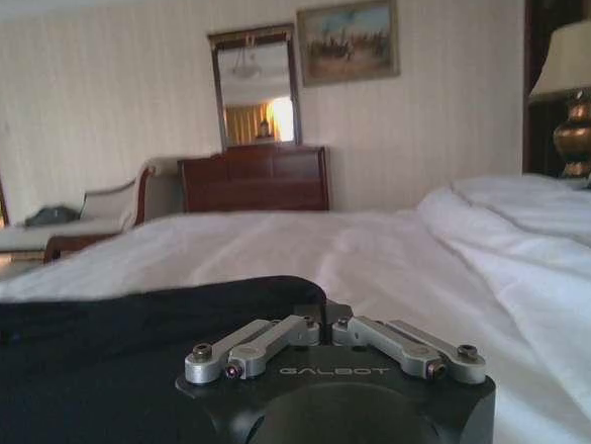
Query: Report the depth value at point (217, 6). (in feet)
Result: 10.8
Query: Is point (68, 212) farther from the camera than point (471, 100), or is it the other way around?
Result: point (68, 212)
Query: What's the additional depth of point (131, 139) compared with point (579, 284), in feet?
Result: 10.5
Query: Point (534, 244) or point (7, 240): which one is nearer the camera?
Result: point (534, 244)
Query: Between point (471, 100) and point (534, 244), how far is it, in feet?
Result: 9.7
Query: Give me the direct distance from point (68, 212) to point (217, 6). (in feet)
Result: 7.5
Query: Estimate the true distance between point (131, 139) and point (7, 240). (in feet)
Result: 4.3
